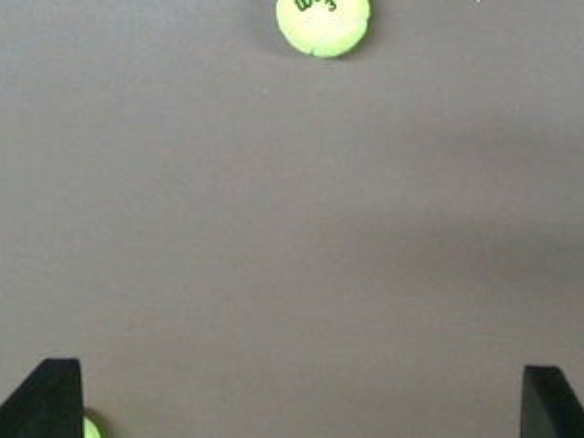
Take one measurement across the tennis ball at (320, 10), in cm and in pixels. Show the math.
Physical span ≈ 6.7 cm
Opposite edges: (277, 10), (369, 10)
Span in the image = 369 - 277 = 92 px
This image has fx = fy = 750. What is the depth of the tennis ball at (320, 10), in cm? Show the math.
Distance from the camera = focal length × physical span / span in the image = 750 × 6.7 / 92 = 54.6 cm
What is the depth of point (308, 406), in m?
0.631
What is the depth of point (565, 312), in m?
0.621
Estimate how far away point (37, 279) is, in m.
0.618
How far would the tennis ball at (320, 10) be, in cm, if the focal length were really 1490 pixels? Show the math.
Distance from the camera = focal length × physical span / span in the image = 1490 × 6.7 / 92 = 108.5 cm
